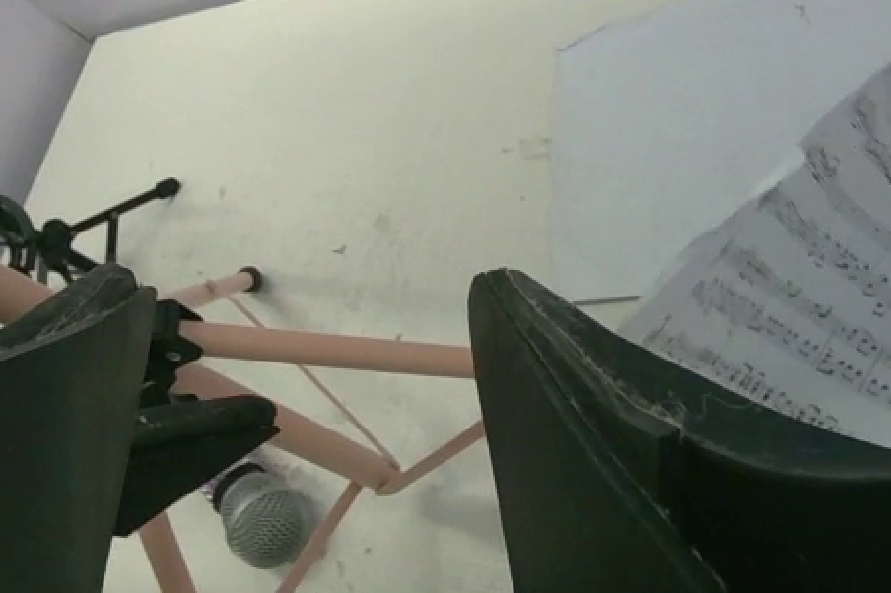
If the centre marker had to be moved to sit on the microphone, should the marker go right or left?
Answer:
left
If you guide a person facing the camera toward the microphone by clock directions, with 12 straight ahead, is it closer to 9 o'clock or 3 o'clock?
Answer:
3 o'clock
